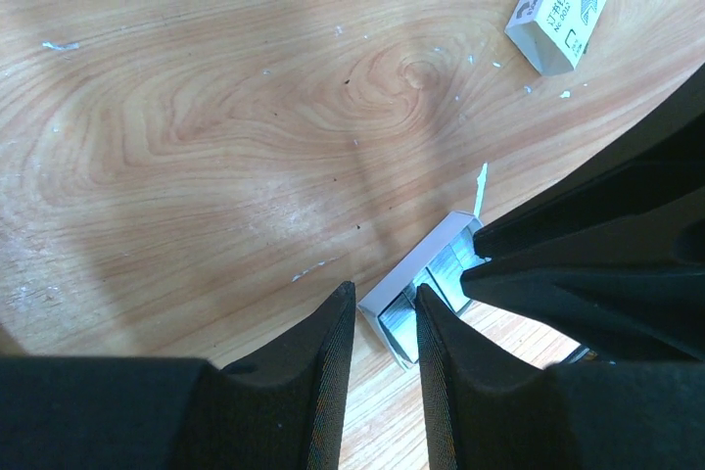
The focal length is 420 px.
**Question:** Does the box at <549, 28> lie closer than 6 cm to the tips of the claw? Answer in JSON.
**Answer:** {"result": false}

